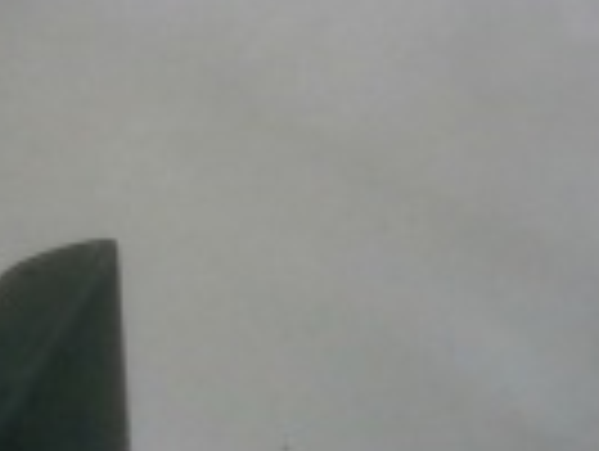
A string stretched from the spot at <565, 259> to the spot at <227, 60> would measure 90 millimetres.
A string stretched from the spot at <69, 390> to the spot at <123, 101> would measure 152 millimetres.
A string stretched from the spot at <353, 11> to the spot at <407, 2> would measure 12 millimetres.
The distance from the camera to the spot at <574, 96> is 200 millimetres.
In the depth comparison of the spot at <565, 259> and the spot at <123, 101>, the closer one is the spot at <565, 259>.
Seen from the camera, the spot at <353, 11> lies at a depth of 226 millimetres.
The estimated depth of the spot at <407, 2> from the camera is 224 millimetres.
